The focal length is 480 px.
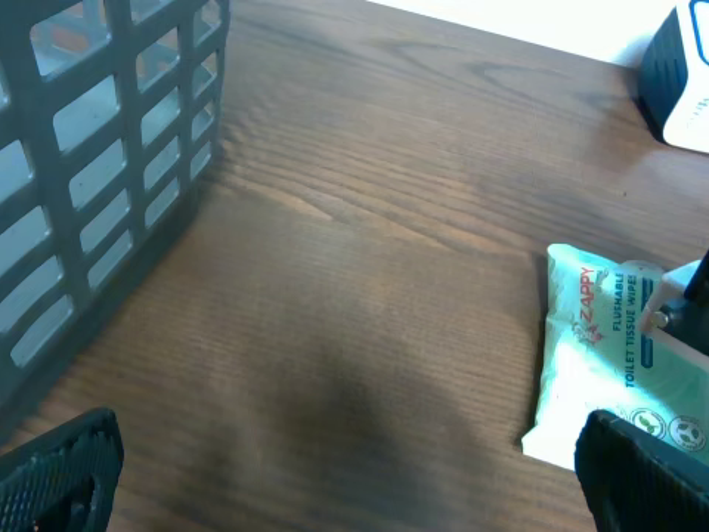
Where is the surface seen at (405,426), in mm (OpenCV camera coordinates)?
(23, 73, 219)

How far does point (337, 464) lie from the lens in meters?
0.20

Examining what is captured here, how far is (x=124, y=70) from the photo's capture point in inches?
5.63

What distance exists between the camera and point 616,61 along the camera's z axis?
52.6 cm

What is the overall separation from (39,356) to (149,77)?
0.357 feet

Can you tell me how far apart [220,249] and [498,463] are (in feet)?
0.58

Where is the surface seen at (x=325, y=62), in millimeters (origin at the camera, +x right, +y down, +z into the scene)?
(-25, -176, 416)

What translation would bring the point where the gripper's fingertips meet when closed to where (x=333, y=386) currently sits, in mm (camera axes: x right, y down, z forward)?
(-8, 23, 130)

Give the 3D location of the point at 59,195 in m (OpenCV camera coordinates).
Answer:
(-0.086, -0.021, 0.138)

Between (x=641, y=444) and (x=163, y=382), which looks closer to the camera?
(x=641, y=444)

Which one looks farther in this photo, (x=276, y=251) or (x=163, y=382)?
(x=276, y=251)

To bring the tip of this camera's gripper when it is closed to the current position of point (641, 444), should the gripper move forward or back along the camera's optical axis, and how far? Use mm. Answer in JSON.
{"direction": "back", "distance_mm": 19}

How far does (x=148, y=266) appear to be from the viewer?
0.24 meters

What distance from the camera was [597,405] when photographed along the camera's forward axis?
214mm

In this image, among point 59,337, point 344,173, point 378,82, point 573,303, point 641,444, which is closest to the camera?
point 641,444

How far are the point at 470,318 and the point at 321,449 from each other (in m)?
0.11

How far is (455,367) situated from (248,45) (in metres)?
0.33

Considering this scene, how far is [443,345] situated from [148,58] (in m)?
0.19

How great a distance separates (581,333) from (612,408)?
38 millimetres

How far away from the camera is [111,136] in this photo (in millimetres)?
151

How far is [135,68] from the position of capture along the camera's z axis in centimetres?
14.7

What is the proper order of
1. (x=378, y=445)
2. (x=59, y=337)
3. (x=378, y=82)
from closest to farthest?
(x=59, y=337), (x=378, y=445), (x=378, y=82)

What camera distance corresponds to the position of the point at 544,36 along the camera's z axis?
0.52m

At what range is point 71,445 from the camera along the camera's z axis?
0.273 ft

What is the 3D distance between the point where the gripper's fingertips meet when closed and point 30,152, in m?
0.10

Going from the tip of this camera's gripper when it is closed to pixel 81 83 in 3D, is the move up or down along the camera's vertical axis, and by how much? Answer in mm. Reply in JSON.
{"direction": "up", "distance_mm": 83}

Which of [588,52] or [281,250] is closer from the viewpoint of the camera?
[281,250]
